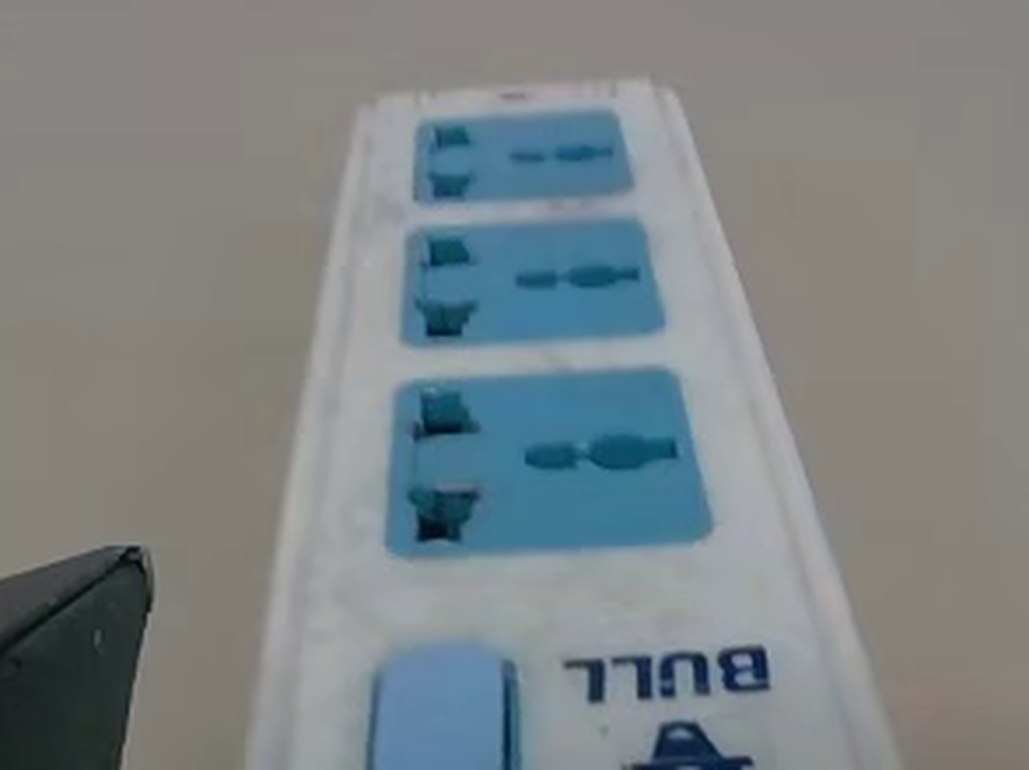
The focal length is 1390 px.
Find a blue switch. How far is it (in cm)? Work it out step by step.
Position in the image: (442, 736)
Opposite edges: (372, 735), (512, 735)
Span in pixels = 512 − 372 = 140 px
Physical span ≈ 1.1 cm
Distance from the camera = focal length × physical span / span in pixels = 1390 × 1.1 / 140 = 10.9 cm
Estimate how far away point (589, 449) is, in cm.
14.5
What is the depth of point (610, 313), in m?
0.167
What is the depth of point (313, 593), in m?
0.128
